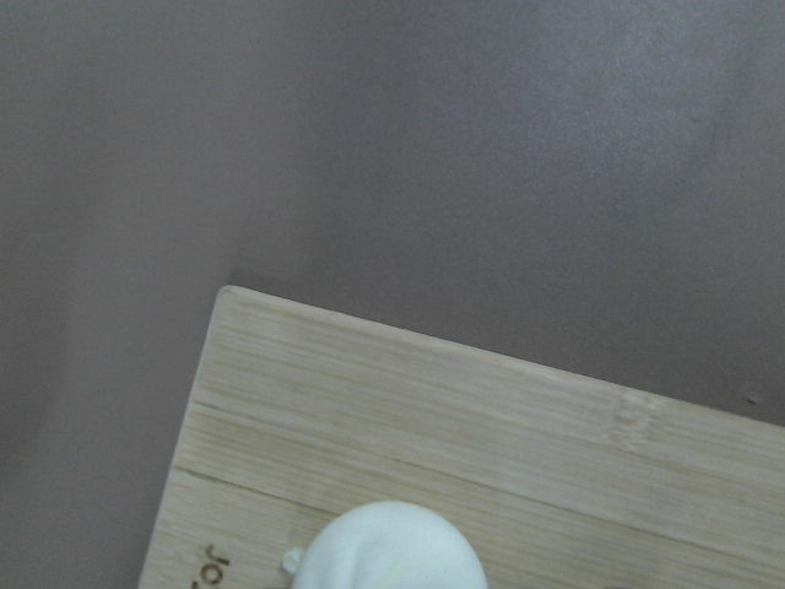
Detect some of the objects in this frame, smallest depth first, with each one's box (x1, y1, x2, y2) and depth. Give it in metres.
- white dough ball: [286, 502, 487, 589], 0.160 m
- wooden cutting board: [140, 287, 785, 589], 0.192 m

